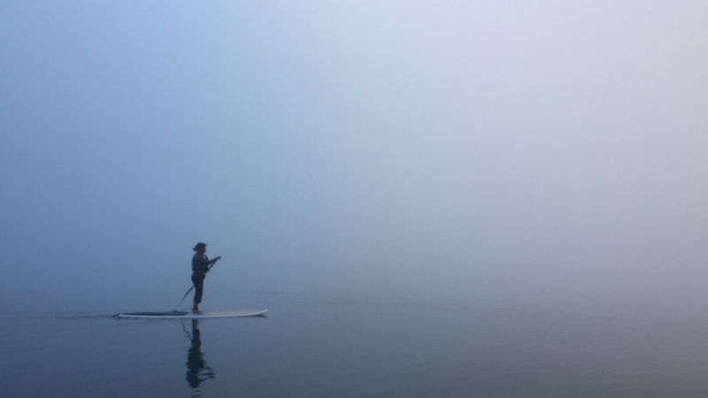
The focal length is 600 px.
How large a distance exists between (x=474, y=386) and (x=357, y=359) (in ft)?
7.21

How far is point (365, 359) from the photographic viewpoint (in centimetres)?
982

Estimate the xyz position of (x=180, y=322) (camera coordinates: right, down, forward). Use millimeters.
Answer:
(-3865, 2758, 13383)

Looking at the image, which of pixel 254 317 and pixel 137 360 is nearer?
pixel 137 360

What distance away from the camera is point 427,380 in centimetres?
852

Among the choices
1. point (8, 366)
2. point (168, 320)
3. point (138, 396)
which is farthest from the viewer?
point (168, 320)

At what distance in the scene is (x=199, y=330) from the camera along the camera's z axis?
12234 millimetres

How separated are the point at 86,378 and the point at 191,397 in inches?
75.9

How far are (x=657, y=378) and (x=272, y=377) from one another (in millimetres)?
5966

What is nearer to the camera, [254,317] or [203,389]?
[203,389]

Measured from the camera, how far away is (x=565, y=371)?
960 centimetres

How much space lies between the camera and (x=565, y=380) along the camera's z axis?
29.2ft

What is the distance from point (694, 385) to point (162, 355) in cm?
830

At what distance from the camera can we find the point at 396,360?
9.84m

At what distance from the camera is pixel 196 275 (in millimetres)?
14695

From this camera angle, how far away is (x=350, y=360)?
382 inches

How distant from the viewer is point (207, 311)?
50.2ft

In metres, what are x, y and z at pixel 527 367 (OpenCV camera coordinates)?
(2.82, 2.73, 9.71)

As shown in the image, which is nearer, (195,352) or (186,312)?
(195,352)

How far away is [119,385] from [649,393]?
7.23m

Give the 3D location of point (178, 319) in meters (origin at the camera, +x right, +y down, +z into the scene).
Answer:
(-4.03, 2.77, 13.73)

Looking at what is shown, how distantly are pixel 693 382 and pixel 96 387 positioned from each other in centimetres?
877

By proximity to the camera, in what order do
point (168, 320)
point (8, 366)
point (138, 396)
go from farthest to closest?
point (168, 320) → point (8, 366) → point (138, 396)
